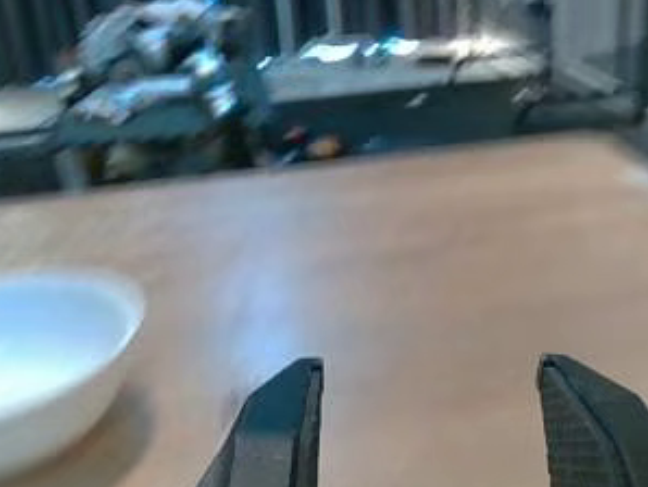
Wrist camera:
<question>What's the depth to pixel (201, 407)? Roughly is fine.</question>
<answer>Around 42 cm.</answer>
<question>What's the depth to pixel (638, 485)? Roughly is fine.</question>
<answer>Around 8 cm.</answer>
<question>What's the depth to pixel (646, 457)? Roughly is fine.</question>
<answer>Around 8 cm.</answer>
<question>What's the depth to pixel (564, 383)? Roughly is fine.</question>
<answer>Around 10 cm.</answer>
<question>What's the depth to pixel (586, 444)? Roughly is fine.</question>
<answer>Around 9 cm.</answer>
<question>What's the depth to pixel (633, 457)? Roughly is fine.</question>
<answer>Around 8 cm.</answer>
